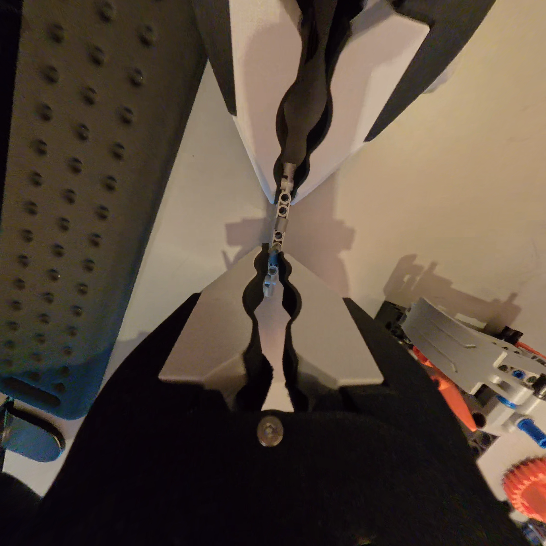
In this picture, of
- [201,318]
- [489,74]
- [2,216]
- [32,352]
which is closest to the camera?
[201,318]

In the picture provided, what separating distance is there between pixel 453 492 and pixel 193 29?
0.704 ft

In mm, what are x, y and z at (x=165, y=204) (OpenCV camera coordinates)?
(-82, -52, 175)

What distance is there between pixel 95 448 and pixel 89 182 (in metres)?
0.168

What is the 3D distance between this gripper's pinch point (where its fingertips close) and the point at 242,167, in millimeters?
65

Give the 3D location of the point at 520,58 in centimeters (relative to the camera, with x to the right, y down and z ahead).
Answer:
(14.4, -12.5, 13.3)

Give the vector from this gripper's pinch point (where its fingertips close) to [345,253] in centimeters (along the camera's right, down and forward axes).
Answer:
(5.5, 0.0, 2.2)

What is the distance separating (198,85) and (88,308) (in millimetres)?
184

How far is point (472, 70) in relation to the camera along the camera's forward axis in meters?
0.137

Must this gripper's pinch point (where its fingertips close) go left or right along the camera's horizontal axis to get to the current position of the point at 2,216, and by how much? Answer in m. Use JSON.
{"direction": "left", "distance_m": 0.196}

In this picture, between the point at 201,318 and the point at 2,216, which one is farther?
the point at 2,216

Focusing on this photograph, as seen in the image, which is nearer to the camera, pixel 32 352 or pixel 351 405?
pixel 351 405

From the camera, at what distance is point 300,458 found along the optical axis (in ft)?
0.149

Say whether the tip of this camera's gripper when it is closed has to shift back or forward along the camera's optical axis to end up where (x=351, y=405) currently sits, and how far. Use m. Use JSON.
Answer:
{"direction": "back", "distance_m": 0.093}

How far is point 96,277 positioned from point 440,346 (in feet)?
0.757

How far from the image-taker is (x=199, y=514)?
0.039m

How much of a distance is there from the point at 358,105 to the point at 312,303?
8.3cm

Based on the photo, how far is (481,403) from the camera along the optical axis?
103 mm

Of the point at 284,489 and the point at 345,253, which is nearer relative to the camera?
the point at 284,489

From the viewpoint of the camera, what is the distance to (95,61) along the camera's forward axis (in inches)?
5.25

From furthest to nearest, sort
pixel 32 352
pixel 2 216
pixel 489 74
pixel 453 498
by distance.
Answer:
pixel 32 352, pixel 2 216, pixel 489 74, pixel 453 498

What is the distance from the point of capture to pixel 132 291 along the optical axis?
0.652 ft

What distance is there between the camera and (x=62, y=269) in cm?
17.5

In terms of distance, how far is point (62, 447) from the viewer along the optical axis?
0.256m

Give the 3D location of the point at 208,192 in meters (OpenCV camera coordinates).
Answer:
(-0.048, -0.059, 0.170)

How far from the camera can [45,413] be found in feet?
0.813
